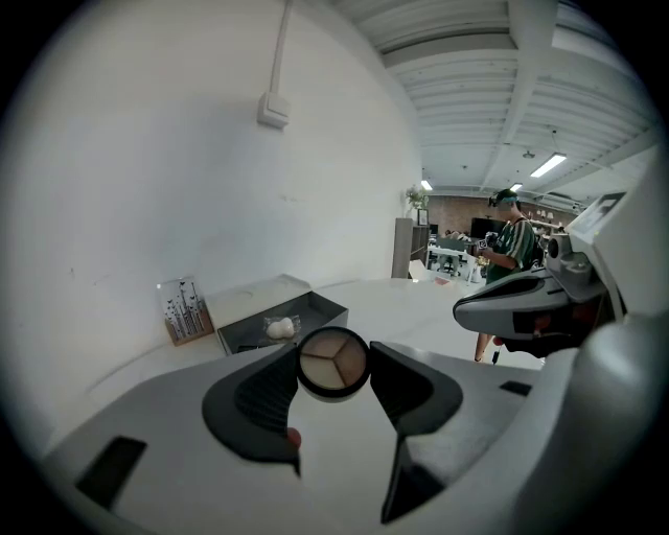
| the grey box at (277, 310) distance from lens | 34.2 centimetres |
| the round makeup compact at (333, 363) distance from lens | 9.2 centimetres |
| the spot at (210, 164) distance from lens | 27.2 centimetres |
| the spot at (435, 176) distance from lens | 382.3 centimetres |
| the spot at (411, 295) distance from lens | 52.1 centimetres |
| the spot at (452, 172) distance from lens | 347.6 centimetres |
